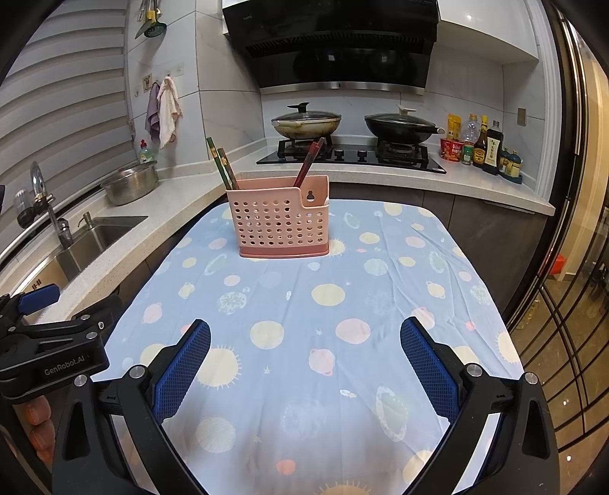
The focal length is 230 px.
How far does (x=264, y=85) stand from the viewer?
1.037 meters

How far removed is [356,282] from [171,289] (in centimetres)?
34.3

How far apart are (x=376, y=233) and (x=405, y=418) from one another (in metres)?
0.403

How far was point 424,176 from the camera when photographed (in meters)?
0.700

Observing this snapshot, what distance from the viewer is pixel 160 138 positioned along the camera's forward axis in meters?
0.727

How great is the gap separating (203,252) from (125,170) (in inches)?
30.59

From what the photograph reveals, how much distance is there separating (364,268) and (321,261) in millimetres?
83

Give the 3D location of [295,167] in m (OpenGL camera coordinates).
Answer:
(-0.037, 0.322, -0.818)

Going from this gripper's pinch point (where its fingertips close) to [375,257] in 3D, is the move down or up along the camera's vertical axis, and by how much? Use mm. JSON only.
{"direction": "up", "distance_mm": 33}

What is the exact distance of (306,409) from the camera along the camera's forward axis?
0.743 feet

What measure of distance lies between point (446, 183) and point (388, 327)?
23.85 inches

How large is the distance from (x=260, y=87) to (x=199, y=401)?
138.9cm

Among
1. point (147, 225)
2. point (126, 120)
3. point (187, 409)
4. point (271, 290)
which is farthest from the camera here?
point (126, 120)

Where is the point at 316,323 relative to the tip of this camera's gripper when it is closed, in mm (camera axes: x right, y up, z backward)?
(14, -61, -201)

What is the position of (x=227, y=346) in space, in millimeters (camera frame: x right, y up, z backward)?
(-110, -127, -300)

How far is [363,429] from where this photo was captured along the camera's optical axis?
20.0cm

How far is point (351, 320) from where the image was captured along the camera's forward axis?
33.1 cm

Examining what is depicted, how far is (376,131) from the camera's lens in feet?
2.878

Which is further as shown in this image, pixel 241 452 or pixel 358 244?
pixel 358 244

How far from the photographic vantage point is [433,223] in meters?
0.556

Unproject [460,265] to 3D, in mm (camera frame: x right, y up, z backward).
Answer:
(319, -21, -413)

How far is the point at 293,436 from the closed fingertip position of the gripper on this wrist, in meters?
0.174

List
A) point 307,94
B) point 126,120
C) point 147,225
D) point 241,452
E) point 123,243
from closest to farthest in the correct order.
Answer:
point 241,452, point 123,243, point 147,225, point 126,120, point 307,94

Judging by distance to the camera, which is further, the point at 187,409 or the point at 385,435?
the point at 187,409

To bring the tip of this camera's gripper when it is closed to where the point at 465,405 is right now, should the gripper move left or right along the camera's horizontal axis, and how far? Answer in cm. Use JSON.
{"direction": "right", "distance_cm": 4.4}

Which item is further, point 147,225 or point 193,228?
point 193,228

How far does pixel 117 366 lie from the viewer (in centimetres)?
25.1
